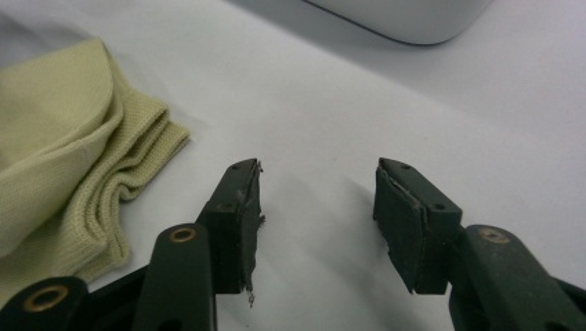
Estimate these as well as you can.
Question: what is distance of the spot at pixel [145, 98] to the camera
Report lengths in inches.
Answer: The camera is 4.6 in from the spot at pixel [145, 98].

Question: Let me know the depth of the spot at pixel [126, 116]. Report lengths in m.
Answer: Depth: 0.112 m.

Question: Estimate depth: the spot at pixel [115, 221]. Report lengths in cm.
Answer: It's 10.3 cm away.

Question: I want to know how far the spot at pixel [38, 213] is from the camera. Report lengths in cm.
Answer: It's about 8.9 cm away.

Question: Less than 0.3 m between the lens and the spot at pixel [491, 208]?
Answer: yep

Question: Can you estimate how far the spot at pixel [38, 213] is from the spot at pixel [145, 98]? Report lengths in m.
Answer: Around 0.053 m.

